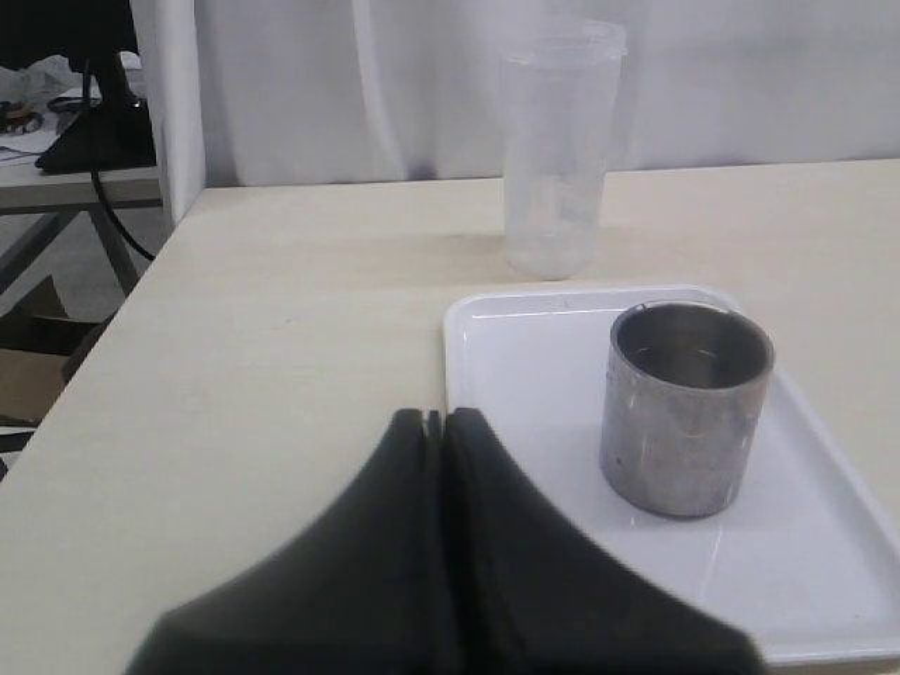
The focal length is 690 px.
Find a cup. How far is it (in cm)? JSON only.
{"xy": [689, 371], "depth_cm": 34.2}
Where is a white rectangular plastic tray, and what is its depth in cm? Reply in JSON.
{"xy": [798, 563], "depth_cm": 30.9}
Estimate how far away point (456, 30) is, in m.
0.59
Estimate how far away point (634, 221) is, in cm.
58.9
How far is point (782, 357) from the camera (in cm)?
42.9
